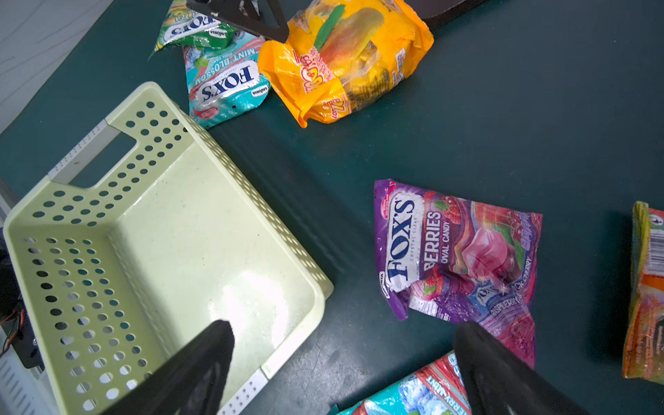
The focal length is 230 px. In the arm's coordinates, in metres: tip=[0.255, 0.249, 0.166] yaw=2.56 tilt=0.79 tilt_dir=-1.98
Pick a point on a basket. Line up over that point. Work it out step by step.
Basket: at (72, 222)
Where the gripper would land: (365, 303)
Error right in the picture ≈ -0.357 m
Error up in the picture ≈ 0.080 m
Picture right, in the arm's axes = (cos(yaw), sin(yaw)) = (cos(2.56), sin(2.56)) = (-0.836, 0.549)
Picture up, in the arm's axes = (-sin(yaw), cos(yaw)) = (-0.549, -0.836)
Move = error right * picture right + error up * picture up = -0.357 * (-0.836, 0.549) + 0.080 * (-0.549, -0.836) = (0.255, -0.263) m
Target = tip + move = (0.255, 0.249) + (0.255, -0.263) = (0.510, -0.014) m
Distance to move = sqrt(0.255^2 + (-0.263)^2) = 0.366 m
Lined up to begin with (within 0.02 m)? 0.366 >= 0.02, so no
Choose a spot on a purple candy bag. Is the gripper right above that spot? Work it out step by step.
Purple candy bag: at (457, 258)
Where the gripper would land: (365, 303)
Error right in the picture ≈ 0.080 m
Error up in the picture ≈ 0.038 m
Picture right, in the arm's axes = (cos(yaw), sin(yaw)) = (cos(2.56), sin(2.56)) = (-0.836, 0.549)
Picture up, in the arm's axes = (-sin(yaw), cos(yaw)) = (-0.549, -0.836)
Move = error right * picture right + error up * picture up = 0.080 * (-0.836, 0.549) + 0.038 * (-0.549, -0.836) = (-0.088, 0.012) m
Target = tip + move = (0.255, 0.249) + (-0.088, 0.012) = (0.167, 0.261) m
Distance to move = sqrt((-0.088)^2 + 0.012^2) = 0.089 m
Lined up (within 0.02 m)? 0.089 >= 0.02, so no
